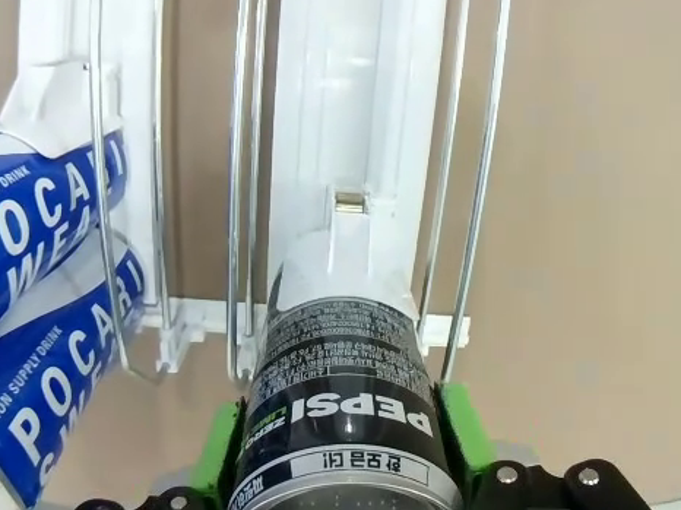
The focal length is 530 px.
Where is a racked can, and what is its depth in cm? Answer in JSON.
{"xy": [345, 500], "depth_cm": 9.5}
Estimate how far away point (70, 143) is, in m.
0.163
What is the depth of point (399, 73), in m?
0.201
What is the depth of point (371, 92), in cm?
20.4
